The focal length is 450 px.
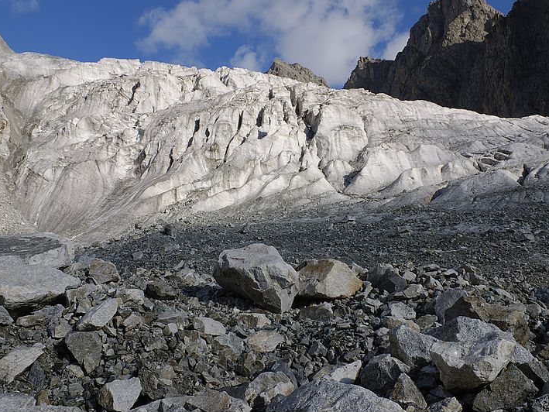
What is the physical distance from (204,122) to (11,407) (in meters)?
41.5

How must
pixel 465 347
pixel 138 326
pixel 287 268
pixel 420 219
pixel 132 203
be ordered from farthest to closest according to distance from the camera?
pixel 132 203 → pixel 420 219 → pixel 287 268 → pixel 138 326 → pixel 465 347

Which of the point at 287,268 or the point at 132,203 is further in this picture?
the point at 132,203

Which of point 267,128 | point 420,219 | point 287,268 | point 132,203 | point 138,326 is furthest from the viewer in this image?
point 267,128

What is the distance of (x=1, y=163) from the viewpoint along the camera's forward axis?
44666 millimetres

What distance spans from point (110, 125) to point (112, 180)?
31.1 ft

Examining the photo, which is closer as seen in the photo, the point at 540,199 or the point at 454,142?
the point at 540,199

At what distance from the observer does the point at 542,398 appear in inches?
171

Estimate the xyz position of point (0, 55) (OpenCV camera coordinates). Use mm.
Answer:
(-38086, -20941, 63471)

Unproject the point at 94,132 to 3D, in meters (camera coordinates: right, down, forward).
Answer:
(-18.93, -7.80, 47.77)

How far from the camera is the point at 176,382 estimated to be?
226 inches

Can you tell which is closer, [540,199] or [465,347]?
[465,347]

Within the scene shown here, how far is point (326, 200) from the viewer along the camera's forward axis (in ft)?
99.4

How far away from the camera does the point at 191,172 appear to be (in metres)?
39.0

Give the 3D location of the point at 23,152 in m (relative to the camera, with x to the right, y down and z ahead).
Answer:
(-25.27, -5.42, 45.83)

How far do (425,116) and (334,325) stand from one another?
4025 centimetres

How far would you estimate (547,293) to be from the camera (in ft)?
28.5

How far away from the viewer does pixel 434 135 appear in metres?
39.3

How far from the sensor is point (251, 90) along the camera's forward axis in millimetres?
49074

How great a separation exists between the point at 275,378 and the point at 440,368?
78.1 inches

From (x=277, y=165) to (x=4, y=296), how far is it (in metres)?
31.8

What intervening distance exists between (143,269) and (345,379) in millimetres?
8304

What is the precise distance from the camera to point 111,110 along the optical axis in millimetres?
51519
